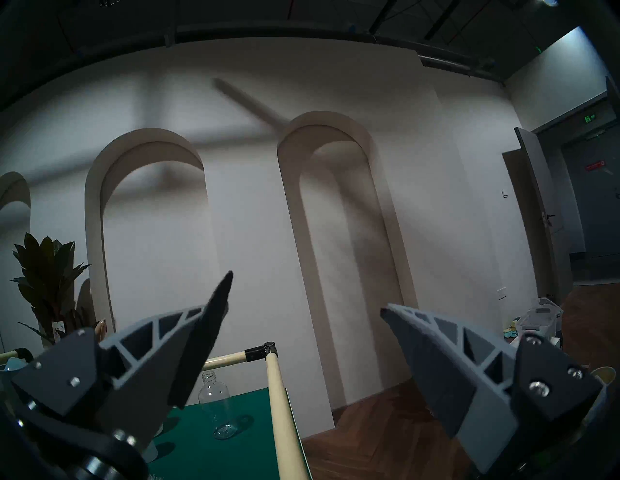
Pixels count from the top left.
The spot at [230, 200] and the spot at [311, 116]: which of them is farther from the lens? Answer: the spot at [311, 116]
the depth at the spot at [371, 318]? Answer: 1.77 metres
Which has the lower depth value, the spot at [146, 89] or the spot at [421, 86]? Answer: the spot at [146, 89]
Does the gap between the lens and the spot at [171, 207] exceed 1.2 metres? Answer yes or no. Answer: yes
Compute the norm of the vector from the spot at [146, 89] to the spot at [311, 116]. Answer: 1.25 metres
